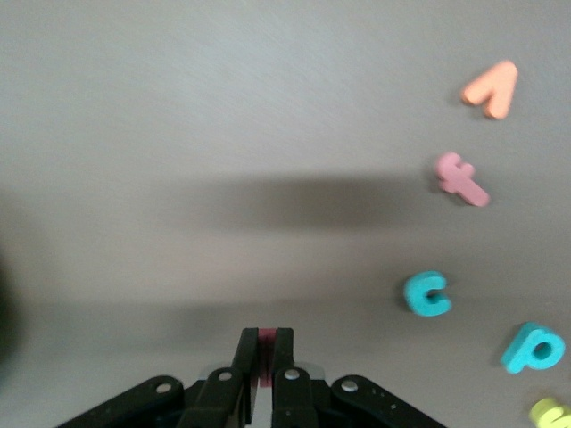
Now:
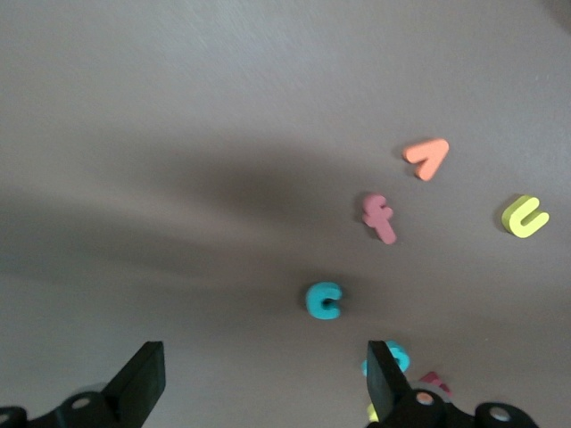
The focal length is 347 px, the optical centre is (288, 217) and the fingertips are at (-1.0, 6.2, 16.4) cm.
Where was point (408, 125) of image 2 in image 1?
[455, 63]
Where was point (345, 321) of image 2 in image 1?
[461, 311]
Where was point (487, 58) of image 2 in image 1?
out of view
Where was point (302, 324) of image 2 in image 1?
[412, 327]
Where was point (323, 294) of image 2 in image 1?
[424, 287]
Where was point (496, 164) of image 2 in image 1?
out of view
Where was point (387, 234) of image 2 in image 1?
[476, 195]
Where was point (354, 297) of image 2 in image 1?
[462, 280]
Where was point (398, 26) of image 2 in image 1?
out of view
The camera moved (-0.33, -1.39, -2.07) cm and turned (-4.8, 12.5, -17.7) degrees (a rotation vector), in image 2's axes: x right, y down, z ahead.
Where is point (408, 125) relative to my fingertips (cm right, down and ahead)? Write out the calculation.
In image 1: (455, 63)
Lens distortion: small
Without the rotation = (455, 63) rotated by (4.8, -12.5, 17.7) degrees = (414, 87)
Disparity in y = 87 - 125 = -38 px
Pixels from centre = 87 - 217 = -130 px
Depth = (focal length * move down - pixels from centre * move ahead) / disparity = (347 * (-1.39) - (-130) * (-2.07)) / (-38) = (-482.33 - 269.1) / (-38) = -751.43 / (-38) = 19.8 cm
Right of the camera = (x - centre x) * depth / focal length = (408 - 288) * 19.8 / 347 = 6.8 cm
Down from the camera = (y - centre y) * depth / focal length = (125 - 217) * 19.8 / 347 = -5.2 cm
From the fingertips = (right, down, depth) - fingertips = (6.8, -5.2, 19.8) - (-1.0, 6.2, 16.4) = (7.8, -11.4, 3.4) cm
Between the fingers? no
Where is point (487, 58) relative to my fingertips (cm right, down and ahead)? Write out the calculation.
In image 1: out of view, so can't triangulate
Estimated depth ≈ 19.3 cm
Right of the camera ≈ 11.2 cm
Down from the camera ≈ -9.0 cm
From the fingertips = (right, down, depth) - fingertips = (11.2, -9.0, 19.3) - (-1.0, 6.2, 16.4) = (12.2, -15.2, 2.9) cm
Between the fingers? no
